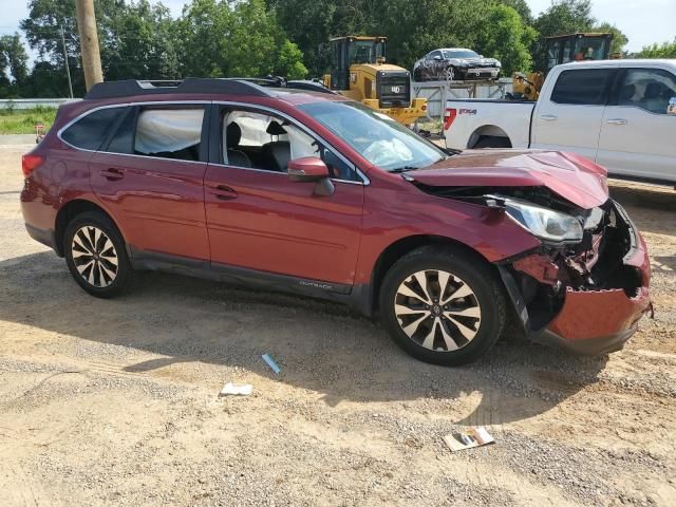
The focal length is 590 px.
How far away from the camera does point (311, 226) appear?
4.02 metres

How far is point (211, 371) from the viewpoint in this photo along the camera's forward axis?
153 inches

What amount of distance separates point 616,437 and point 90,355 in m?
3.39

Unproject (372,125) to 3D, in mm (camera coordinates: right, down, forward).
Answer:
(266, -995, 4570)

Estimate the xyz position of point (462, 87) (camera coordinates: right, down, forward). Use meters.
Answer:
(5.09, -6.82, 24.17)

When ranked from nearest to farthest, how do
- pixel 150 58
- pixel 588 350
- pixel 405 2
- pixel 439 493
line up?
pixel 439 493 → pixel 588 350 → pixel 405 2 → pixel 150 58

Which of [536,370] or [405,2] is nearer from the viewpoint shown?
[536,370]

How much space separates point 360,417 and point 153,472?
3.69 ft

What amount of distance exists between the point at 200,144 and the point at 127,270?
1.34 meters

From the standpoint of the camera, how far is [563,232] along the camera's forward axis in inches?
139

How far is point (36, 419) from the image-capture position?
133 inches

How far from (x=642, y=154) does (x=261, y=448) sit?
273 inches

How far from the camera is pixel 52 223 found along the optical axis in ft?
17.2

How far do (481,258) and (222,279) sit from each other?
6.61 ft

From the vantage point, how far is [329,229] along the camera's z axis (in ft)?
13.0

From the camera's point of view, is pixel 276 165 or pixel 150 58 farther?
pixel 150 58

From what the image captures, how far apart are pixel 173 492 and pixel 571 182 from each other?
3.03 m

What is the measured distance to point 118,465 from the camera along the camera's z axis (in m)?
2.95

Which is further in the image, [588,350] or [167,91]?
[167,91]

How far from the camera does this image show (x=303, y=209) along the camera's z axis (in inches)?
158

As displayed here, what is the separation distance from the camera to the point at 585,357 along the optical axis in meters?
3.90

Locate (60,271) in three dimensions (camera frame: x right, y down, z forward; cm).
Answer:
(-285, 19, 605)

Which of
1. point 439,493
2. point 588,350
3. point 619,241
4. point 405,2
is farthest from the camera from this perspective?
point 405,2
